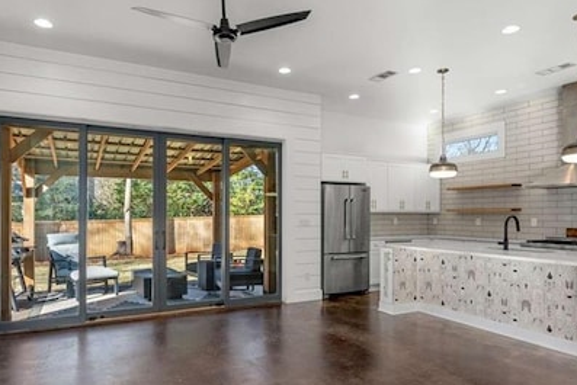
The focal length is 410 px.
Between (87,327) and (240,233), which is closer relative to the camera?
(87,327)

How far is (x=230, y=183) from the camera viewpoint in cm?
598

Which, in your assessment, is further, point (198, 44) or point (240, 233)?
point (240, 233)

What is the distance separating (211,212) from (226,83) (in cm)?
183

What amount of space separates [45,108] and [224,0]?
8.40 ft

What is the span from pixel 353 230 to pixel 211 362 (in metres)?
3.77

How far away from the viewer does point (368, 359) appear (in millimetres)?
3794

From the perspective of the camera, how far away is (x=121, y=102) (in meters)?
5.08

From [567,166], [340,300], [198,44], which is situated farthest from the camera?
[340,300]

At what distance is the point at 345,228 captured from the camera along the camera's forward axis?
266 inches

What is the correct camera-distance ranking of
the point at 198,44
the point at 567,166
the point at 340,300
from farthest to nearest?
the point at 340,300, the point at 567,166, the point at 198,44

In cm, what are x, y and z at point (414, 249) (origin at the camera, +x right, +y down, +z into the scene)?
(167, 76, 544)

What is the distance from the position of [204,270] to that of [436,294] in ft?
10.5

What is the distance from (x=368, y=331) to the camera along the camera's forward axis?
4685 mm

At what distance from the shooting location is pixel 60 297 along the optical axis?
486 cm

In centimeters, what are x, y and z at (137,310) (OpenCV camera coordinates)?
(-200, 156, 527)

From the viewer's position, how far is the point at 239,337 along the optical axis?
14.5 feet

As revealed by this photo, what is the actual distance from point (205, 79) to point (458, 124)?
493 centimetres

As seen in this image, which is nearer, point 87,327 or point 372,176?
point 87,327

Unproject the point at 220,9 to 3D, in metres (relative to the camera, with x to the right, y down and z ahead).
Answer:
(-0.64, -1.68, 3.86)

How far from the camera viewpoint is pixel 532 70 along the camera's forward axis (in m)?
5.42

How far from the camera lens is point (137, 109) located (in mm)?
5167

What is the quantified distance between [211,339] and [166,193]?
6.87 feet
